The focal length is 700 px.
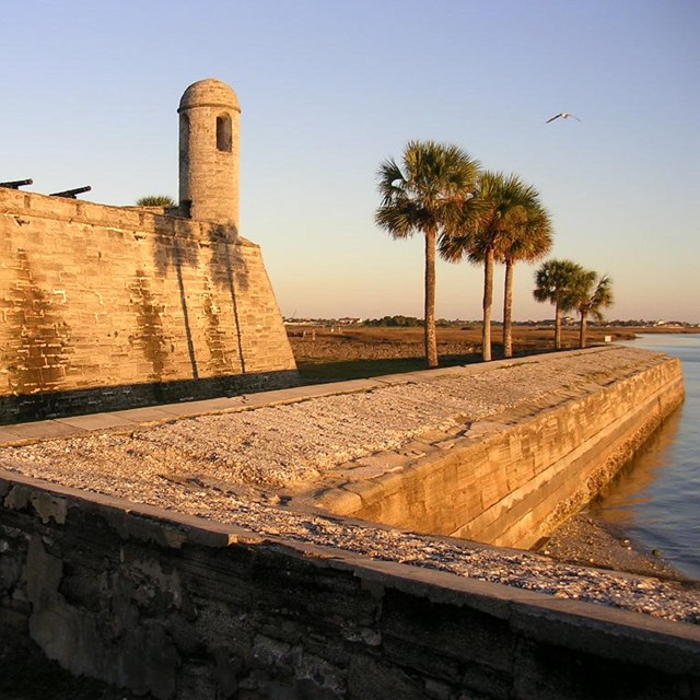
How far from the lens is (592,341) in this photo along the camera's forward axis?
7588 centimetres

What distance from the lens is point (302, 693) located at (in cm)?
309

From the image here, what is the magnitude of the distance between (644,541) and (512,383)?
4586 millimetres

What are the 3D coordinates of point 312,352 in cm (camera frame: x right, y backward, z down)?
(-196, -3641, 14)

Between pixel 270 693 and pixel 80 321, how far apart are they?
39.1ft

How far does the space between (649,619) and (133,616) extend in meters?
2.52

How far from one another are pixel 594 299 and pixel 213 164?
108 ft

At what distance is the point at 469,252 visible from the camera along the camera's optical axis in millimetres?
27344

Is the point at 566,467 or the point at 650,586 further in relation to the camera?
the point at 566,467

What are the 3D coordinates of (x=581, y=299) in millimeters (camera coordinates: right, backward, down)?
(14415, -43594, -3169)

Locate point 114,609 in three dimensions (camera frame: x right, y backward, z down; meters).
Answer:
(-1.26, -3.74, 1.39)

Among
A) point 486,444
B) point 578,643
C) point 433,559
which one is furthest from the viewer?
point 486,444

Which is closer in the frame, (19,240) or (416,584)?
(416,584)

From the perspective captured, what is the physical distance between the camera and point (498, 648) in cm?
262

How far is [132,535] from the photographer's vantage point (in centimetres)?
369

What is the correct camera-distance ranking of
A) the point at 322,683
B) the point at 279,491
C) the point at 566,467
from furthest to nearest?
1. the point at 566,467
2. the point at 279,491
3. the point at 322,683

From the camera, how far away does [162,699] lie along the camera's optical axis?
3494 millimetres

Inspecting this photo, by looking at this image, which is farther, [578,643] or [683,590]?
[683,590]

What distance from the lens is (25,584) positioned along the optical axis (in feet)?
13.7

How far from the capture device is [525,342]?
5925 centimetres

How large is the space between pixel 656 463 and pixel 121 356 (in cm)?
1335

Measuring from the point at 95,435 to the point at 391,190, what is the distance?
16709 mm

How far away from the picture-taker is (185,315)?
54.8 ft
